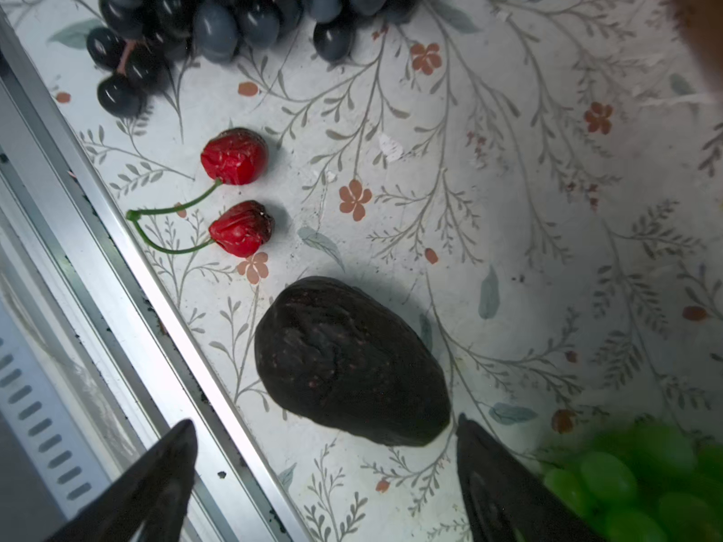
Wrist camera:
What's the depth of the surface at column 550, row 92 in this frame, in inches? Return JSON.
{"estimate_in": 6.2}
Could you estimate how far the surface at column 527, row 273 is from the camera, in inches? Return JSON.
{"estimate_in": 6.5}
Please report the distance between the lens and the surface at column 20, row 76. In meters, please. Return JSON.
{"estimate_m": 0.147}
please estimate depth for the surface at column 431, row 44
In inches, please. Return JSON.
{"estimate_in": 6.1}
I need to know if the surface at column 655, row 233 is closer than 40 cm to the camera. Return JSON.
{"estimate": true}
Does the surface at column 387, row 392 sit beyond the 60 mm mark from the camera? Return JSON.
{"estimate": true}
